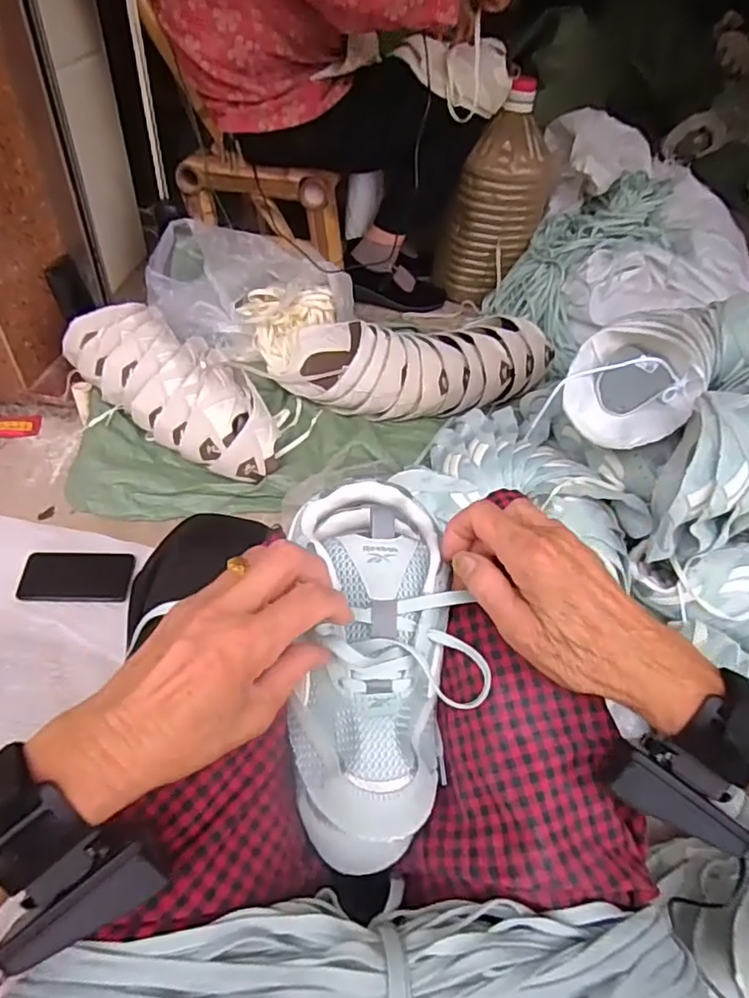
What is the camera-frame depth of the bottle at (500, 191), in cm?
124.3
